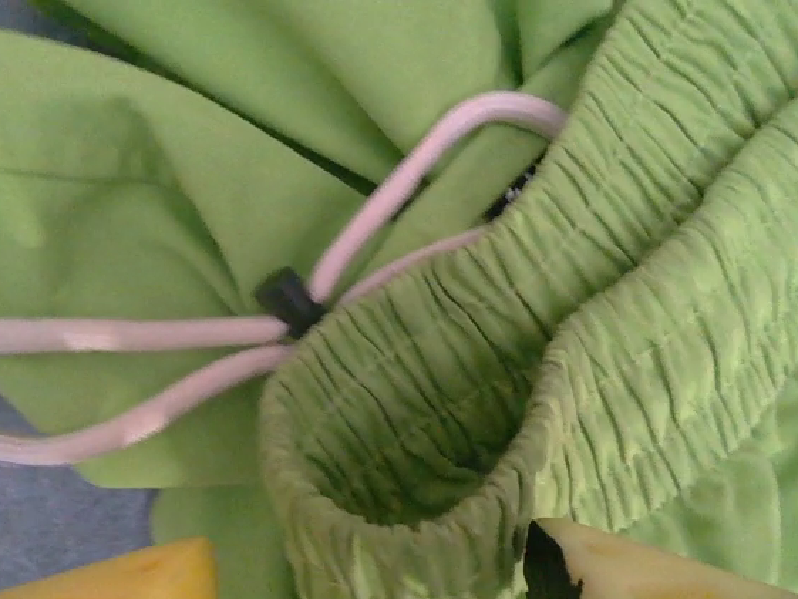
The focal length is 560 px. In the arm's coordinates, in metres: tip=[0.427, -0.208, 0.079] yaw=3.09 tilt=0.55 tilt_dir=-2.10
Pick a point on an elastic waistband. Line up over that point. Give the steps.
Elastic waistband: pixel (397, 468)
Spot straight below the gripper: (368, 549)
Error right in the picture ≈ 0.014 m
Error up in the picture ≈ 0.008 m
Picture right, in the arm's axes = (cos(yaw), sin(yaw)) = (cos(3.09), sin(3.09)) = (-0.999, 0.052)
Picture up, in the arm's axes = (-sin(yaw), cos(yaw)) = (-0.052, -0.999)
Move = error right · picture right + error up · picture up = 0.014 · (-0.999, 0.052) + 0.008 · (-0.052, -0.999) = (-0.014, -0.007) m
New position = tip + move = (0.427, -0.208) + (-0.014, -0.007) = (0.413, -0.215) m
Length of the move = √((-0.014)² + (-0.007)²) = 0.016 m
Lined up before the move (within 0.02 m)? 0.016 < 0.02, so yes
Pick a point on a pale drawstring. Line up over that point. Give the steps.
Pale drawstring: pixel (127, 335)
Spot straight below the gripper: (368, 549)
Error right in the picture ≈ -0.044 m
Error up in the picture ≈ 0.038 m
Picture right, in the arm's axes = (cos(yaw), sin(yaw)) = (cos(3.09), sin(3.09)) = (-0.999, 0.052)
Picture up, in the arm's axes = (-sin(yaw), cos(yaw)) = (-0.052, -0.999)
Move = error right · picture right + error up · picture up = -0.044 · (-0.999, 0.052) + 0.038 · (-0.052, -0.999) = (0.042, -0.040) m
New position = tip + move = (0.427, -0.208) + (0.042, -0.040) = (0.469, -0.248) m
Length of the move = √(0.042² + (-0.040)²) = 0.058 m
Lined up before the move (within 0.02 m)? 0.058 ≥ 0.02, so no
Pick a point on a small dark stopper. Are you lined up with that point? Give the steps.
Small dark stopper: pixel (286, 298)
Spot straight below the gripper: (368, 549)
Error right in the picture ≈ -0.008 m
Error up in the picture ≈ 0.046 m
Picture right, in the arm's axes = (cos(yaw), sin(yaw)) = (cos(3.09), sin(3.09)) = (-0.999, 0.052)
Picture up, in the arm's axes = (-sin(yaw), cos(yaw)) = (-0.052, -0.999)
Move = error right · picture right + error up · picture up = -0.008 · (-0.999, 0.052) + 0.046 · (-0.052, -0.999) = (0.006, -0.046) m
New position = tip + move = (0.427, -0.208) + (0.006, -0.046) = (0.433, -0.254) m
Length of the move = √(0.006² + (-0.046)²) = 0.046 m
Lined up (within 0.02 m)? 0.046 ≥ 0.02, so no
